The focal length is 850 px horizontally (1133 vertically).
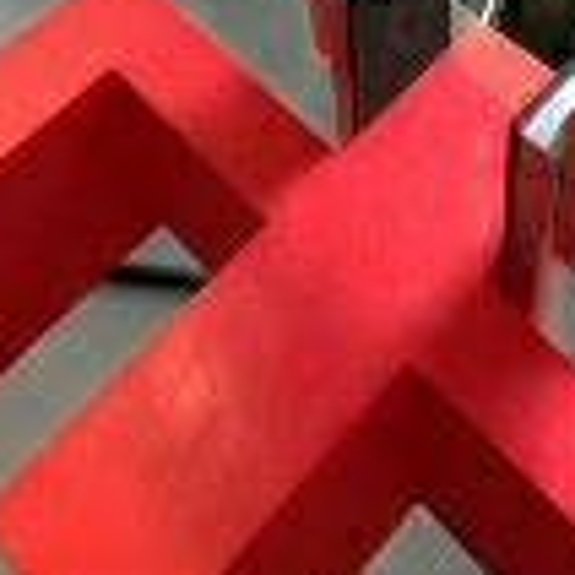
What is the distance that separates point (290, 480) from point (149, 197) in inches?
2.95

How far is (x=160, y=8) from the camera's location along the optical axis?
166 millimetres

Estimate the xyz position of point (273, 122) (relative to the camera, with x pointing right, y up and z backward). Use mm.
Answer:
(-2, 20, -146)

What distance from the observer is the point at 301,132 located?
0.472 feet

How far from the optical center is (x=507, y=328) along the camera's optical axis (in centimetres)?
11.7

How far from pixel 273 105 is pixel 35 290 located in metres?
0.05

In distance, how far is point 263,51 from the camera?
19.29 inches

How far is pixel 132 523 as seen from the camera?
4.37 inches

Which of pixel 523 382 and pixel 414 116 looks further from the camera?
pixel 414 116

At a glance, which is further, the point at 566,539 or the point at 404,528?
the point at 404,528

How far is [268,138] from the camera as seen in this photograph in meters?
0.14

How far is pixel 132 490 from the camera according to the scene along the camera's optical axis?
11.4 cm

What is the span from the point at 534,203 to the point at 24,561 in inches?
2.98

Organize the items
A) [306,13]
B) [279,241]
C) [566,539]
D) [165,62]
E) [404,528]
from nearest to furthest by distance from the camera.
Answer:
[566,539]
[279,241]
[165,62]
[404,528]
[306,13]

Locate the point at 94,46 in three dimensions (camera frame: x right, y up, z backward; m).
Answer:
(-0.033, 0.032, -0.163)

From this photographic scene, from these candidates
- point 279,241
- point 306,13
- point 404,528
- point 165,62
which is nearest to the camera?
point 279,241

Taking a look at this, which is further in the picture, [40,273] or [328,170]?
[40,273]

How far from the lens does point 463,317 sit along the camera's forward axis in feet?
0.39

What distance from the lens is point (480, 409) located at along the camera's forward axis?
111 mm

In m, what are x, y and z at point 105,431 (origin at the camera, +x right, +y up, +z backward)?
(-0.024, -0.015, -0.119)

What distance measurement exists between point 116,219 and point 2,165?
0.03 meters

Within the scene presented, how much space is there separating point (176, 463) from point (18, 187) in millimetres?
60

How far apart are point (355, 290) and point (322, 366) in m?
0.01
